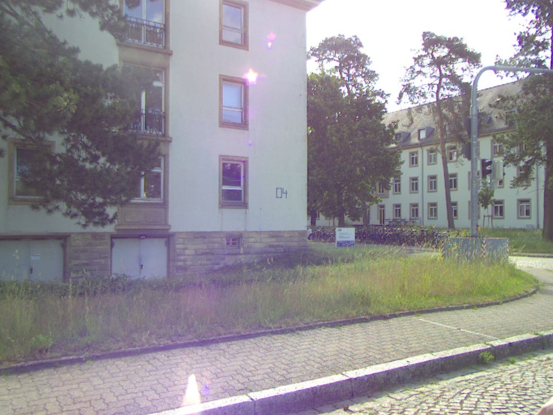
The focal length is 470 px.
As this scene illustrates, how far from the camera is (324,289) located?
8323 mm

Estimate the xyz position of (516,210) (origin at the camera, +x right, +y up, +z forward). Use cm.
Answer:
(2713, -36, 5664)

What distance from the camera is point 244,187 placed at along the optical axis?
21502mm

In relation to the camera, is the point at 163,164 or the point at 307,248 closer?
the point at 163,164

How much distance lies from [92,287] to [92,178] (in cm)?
276

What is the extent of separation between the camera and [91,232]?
57.3 feet

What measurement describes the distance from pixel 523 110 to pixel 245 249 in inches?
700

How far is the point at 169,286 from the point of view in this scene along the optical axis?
8999 millimetres

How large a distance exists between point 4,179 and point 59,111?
389 inches

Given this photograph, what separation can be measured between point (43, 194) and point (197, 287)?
13.3 feet

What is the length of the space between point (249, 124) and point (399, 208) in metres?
51.6

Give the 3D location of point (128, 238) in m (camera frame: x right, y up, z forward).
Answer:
(-5.99, -1.20, 18.70)

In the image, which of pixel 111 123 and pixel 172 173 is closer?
pixel 111 123

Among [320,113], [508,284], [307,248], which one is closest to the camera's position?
[508,284]

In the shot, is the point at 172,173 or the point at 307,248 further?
the point at 307,248

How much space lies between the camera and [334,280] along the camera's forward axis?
9474mm

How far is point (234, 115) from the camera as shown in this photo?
24869mm

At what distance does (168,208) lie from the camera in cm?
1939

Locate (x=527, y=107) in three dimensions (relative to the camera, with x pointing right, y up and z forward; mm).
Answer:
(14015, 5418, 28087)

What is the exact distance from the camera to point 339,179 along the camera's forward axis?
36171 millimetres

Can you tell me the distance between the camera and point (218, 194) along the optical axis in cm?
2069

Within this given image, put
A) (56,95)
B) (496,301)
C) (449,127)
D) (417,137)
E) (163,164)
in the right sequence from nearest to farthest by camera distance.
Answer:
(56,95) < (496,301) < (163,164) < (449,127) < (417,137)

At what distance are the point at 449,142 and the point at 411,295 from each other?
48.4m
